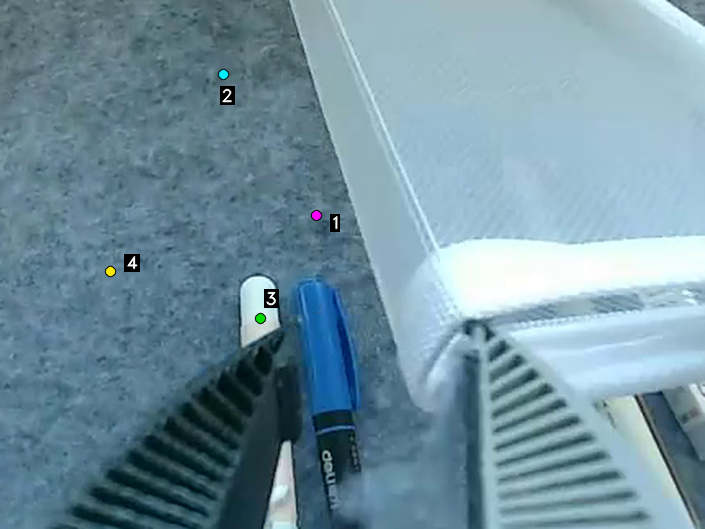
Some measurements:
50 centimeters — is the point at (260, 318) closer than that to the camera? yes
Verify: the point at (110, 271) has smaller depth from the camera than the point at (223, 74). yes
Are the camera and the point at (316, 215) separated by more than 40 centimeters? no
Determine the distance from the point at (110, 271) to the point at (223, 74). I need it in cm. about 9.0 centimeters
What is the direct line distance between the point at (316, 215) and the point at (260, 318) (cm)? about 4.8 centimeters
